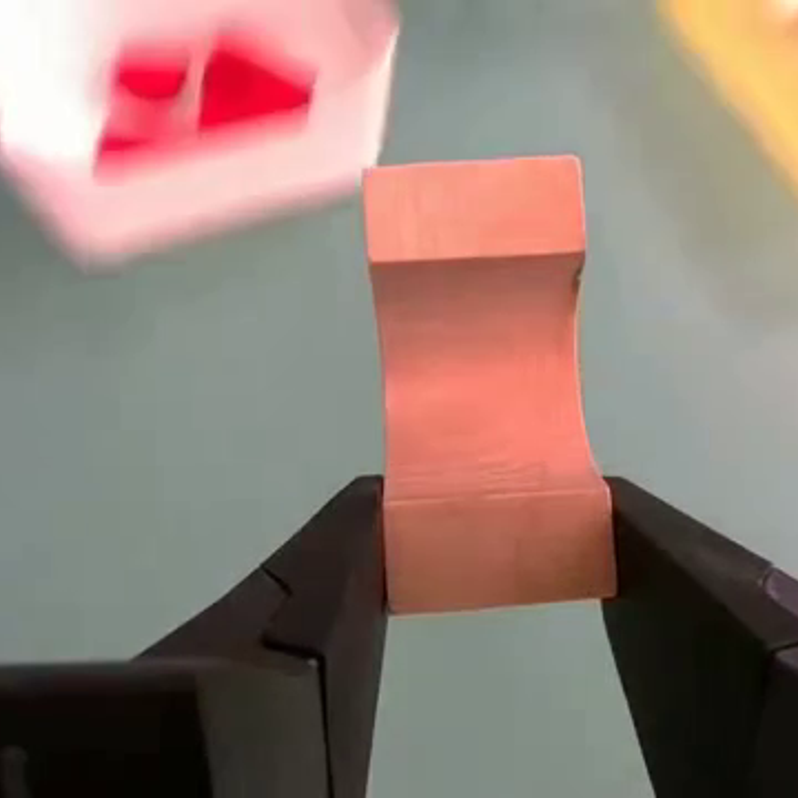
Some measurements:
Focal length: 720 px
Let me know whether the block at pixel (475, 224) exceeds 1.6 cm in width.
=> yep
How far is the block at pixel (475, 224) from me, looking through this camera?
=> roughly 10.1 cm
